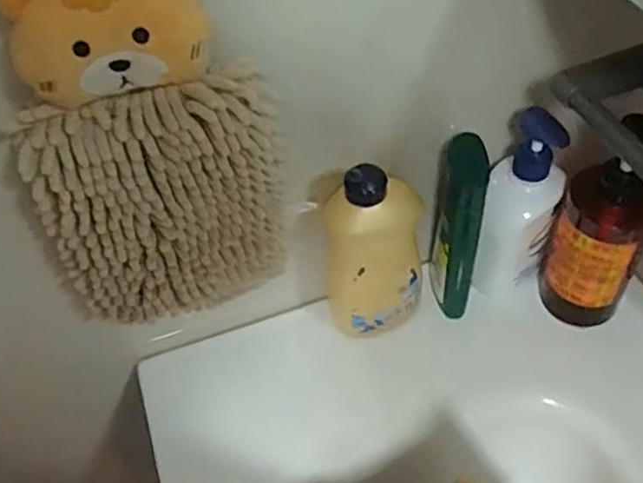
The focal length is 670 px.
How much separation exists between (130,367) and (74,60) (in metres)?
0.35

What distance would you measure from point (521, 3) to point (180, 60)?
277 mm

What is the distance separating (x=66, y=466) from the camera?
24.78 inches

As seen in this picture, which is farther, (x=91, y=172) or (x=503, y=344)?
(x=503, y=344)

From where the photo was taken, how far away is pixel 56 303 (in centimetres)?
55.0

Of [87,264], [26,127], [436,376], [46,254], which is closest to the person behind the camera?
[26,127]

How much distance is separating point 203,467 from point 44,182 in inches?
11.59

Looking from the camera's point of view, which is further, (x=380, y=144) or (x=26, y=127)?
(x=380, y=144)

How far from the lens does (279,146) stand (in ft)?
1.50

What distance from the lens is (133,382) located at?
62.9 cm

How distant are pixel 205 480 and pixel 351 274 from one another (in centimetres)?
21.6

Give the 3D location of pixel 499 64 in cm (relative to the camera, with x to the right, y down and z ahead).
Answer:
(14.3, -14.2, 53.8)

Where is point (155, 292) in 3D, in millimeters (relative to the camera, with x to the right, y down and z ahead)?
(-123, 38, 494)

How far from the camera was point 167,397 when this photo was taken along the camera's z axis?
2.023 feet

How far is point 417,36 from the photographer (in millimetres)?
493

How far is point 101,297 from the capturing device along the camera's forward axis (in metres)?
0.49

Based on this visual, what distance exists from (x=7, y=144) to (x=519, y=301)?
47.2cm

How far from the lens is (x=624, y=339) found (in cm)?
64.5

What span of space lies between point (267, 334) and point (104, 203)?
266 millimetres

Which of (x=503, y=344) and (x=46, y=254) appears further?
(x=503, y=344)

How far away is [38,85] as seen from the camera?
0.36 meters

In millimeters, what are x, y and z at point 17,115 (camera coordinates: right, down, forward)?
(-176, -73, 386)

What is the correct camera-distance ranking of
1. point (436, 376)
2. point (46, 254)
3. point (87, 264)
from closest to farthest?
point (87, 264) < point (46, 254) < point (436, 376)
